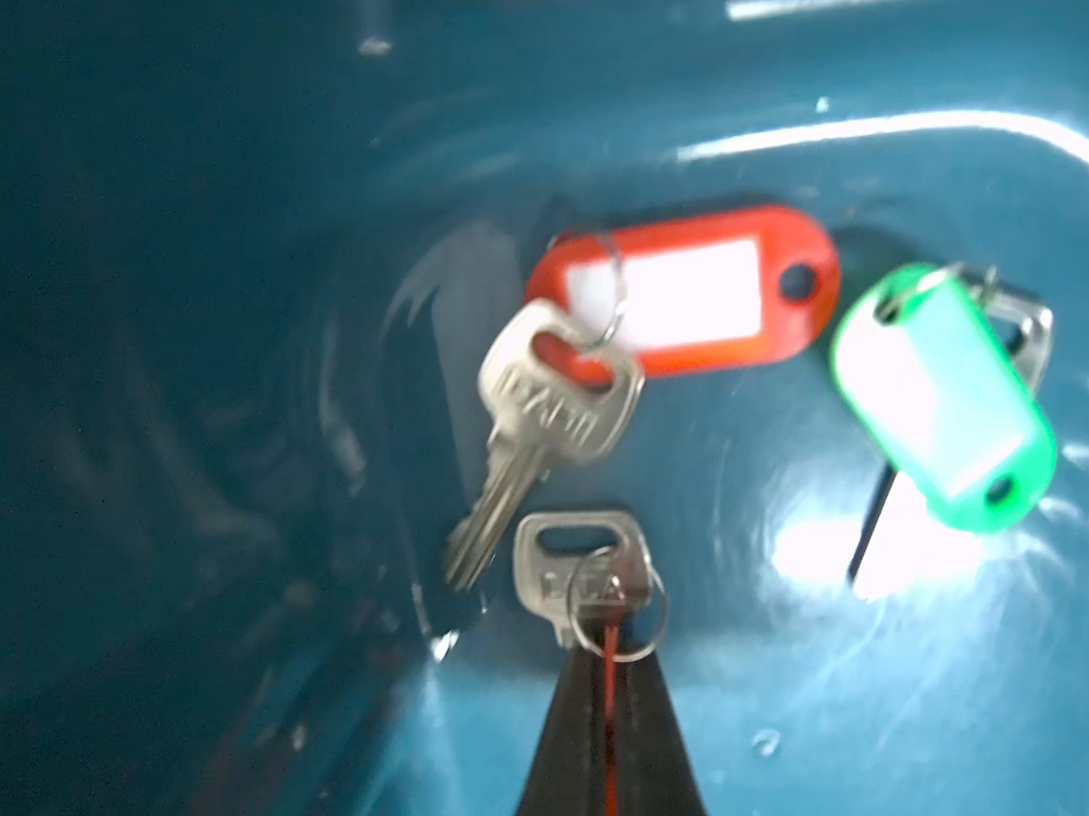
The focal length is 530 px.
Question: A box must be placed so both the red-tagged key @ (732, 278) and the green-tagged key @ (924, 372) are to its right in the image. Which one should it sit just beside, the green-tagged key @ (924, 372) or the red-tagged key @ (732, 278)?
Answer: The red-tagged key

Question: For a grab at the centre of this view, which way would the grab be too far relative to the green-tagged key @ (924, 372), left or right?
Answer: Left

